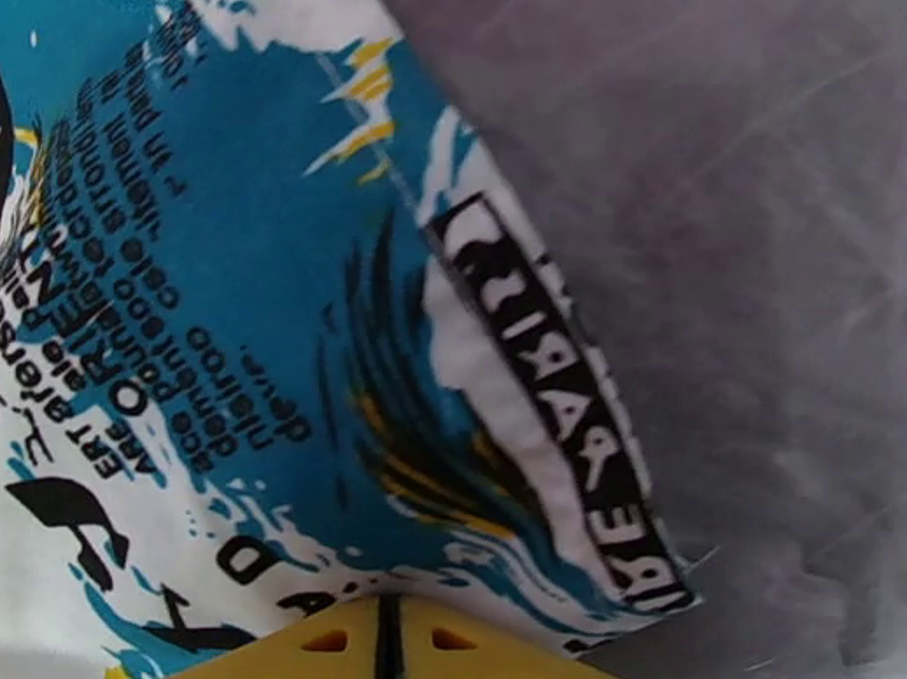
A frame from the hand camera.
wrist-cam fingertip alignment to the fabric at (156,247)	left by 1 in; up by 2 in
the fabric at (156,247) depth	3 in
